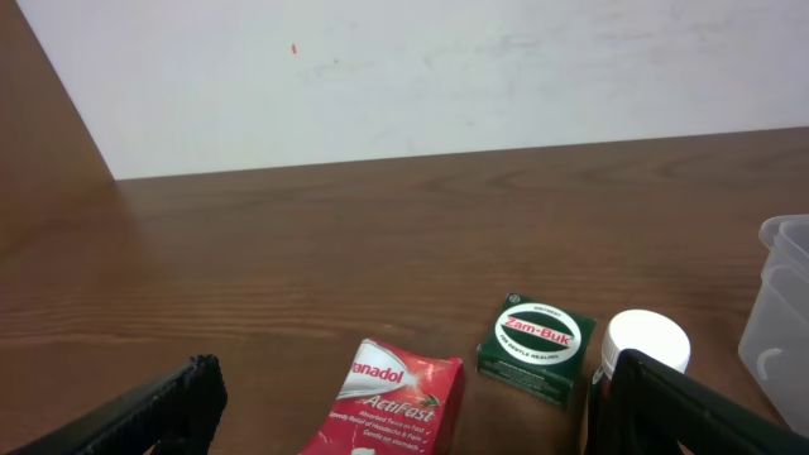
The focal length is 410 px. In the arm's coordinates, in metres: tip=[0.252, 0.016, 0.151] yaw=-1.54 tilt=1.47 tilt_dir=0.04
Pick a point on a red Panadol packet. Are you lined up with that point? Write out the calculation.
Red Panadol packet: at (397, 403)
Spot straight below the gripper: below the image
Gap right in the image ≈ -0.015 m
Gap up in the image ≈ 0.080 m
Image right, in the arm's axes = (cos(yaw), sin(yaw)) = (cos(-1.54), sin(-1.54)) = (0.031, -1.000)
Image up, in the arm's axes = (-sin(yaw), cos(yaw)) = (1.000, 0.031)
Move = gap right × image right + gap up × image up = -0.015 × (0.031, -1.000) + 0.080 × (1.000, 0.031) = (0.080, 0.017) m
Target = tip + move = (0.252, 0.016) + (0.080, 0.017) = (0.332, 0.033) m
Length of the move = √(0.080² + 0.017²) = 0.082 m
Lined up (within 0.02 m)? 0.082 ≥ 0.02, so no
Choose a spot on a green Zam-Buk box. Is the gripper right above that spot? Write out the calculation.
Green Zam-Buk box: at (532, 349)
Spot straight below the gripper: below the image
Gap right in the image ≈ 0.072 m
Gap up in the image ≈ 0.121 m
Image right, in the arm's axes = (cos(yaw), sin(yaw)) = (cos(-1.54), sin(-1.54)) = (0.031, -1.000)
Image up, in the arm's axes = (-sin(yaw), cos(yaw)) = (1.000, 0.031)
Move = gap right × image right + gap up × image up = 0.072 × (0.031, -1.000) + 0.121 × (1.000, 0.031) = (0.123, -0.068) m
Target = tip + move = (0.252, 0.016) + (0.123, -0.068) = (0.375, -0.052) m
Length of the move = √(0.123² + (-0.068)²) = 0.141 m
Lined up (within 0.02 m)? 0.141 ≥ 0.02, so no
